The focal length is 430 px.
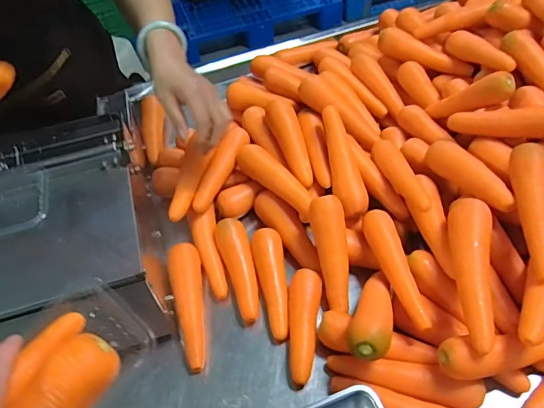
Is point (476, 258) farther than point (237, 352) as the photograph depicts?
No

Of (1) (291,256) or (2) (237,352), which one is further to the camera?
(1) (291,256)

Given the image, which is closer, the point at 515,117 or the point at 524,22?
the point at 515,117

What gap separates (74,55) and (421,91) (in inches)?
24.00

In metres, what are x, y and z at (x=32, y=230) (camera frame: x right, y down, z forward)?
(-0.277, 0.031, 0.502)

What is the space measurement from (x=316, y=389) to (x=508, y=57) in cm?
55.2

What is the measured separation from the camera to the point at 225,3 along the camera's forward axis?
2.53 metres

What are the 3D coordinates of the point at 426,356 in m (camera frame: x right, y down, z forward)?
(0.180, 0.177, 0.506)

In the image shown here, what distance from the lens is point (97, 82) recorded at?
815 mm

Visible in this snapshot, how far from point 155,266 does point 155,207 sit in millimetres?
152

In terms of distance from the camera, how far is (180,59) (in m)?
0.63

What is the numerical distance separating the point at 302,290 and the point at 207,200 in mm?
202

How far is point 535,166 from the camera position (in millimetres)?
523

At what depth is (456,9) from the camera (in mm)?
790

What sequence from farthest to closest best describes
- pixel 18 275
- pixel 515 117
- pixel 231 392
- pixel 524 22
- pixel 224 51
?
pixel 224 51 → pixel 524 22 → pixel 515 117 → pixel 231 392 → pixel 18 275

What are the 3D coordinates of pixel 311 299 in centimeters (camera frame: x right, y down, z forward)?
(5.2, 12.5, 56.8)

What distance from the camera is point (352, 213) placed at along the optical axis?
1.993ft

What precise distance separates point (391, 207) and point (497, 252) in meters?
0.15

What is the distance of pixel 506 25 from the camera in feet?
2.33

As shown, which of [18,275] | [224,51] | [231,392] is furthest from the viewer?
[224,51]

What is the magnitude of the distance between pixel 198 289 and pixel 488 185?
1.314ft

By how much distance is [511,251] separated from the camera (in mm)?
549

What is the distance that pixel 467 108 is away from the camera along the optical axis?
2.187 feet
